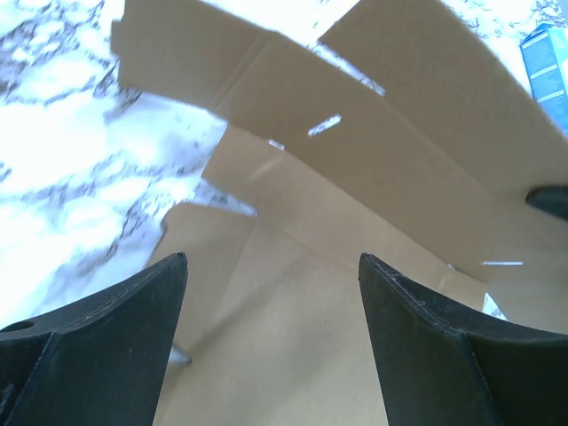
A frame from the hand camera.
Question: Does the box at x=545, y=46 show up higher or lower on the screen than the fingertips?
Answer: higher

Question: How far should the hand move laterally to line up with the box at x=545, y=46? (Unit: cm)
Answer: 30.3 cm right

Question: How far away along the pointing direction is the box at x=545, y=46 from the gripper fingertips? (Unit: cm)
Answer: 32.1 cm

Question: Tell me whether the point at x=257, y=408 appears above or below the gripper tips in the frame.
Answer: below

